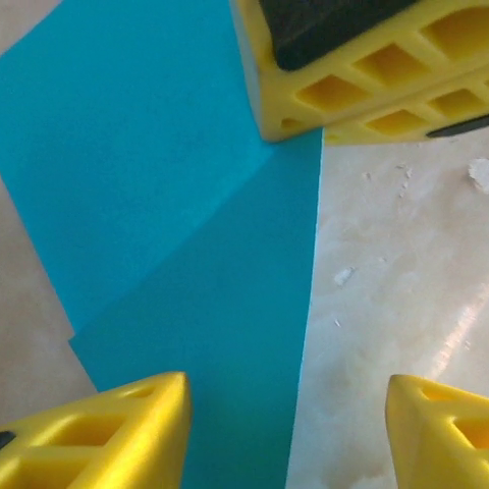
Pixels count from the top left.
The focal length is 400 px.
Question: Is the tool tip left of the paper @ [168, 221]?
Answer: no

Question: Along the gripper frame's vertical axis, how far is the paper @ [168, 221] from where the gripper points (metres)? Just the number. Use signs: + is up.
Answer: +0.025

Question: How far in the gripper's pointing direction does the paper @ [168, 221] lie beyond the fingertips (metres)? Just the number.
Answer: 0.045

